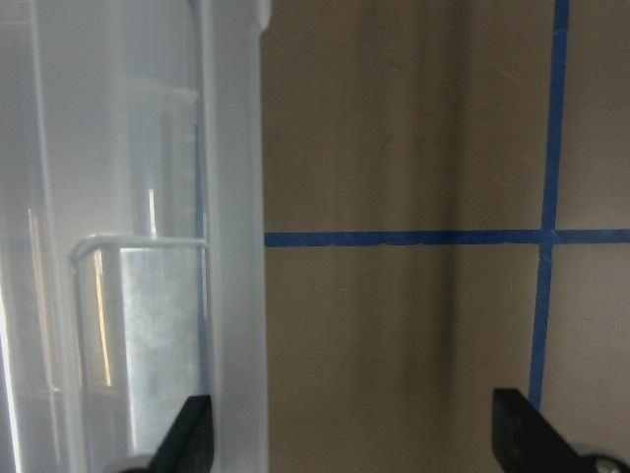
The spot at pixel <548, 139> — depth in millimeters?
Approximately 310 mm
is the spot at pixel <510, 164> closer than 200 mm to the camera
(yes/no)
No
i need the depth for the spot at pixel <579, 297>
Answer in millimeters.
Approximately 327 mm
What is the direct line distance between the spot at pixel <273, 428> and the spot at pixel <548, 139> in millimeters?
Approximately 282 mm
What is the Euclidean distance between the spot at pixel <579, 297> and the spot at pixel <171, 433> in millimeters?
Approximately 307 mm
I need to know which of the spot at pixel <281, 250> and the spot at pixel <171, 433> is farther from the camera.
The spot at pixel <281, 250>
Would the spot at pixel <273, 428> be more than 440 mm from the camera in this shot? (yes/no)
No
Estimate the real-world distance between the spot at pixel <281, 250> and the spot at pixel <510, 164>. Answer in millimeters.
Approximately 168 mm
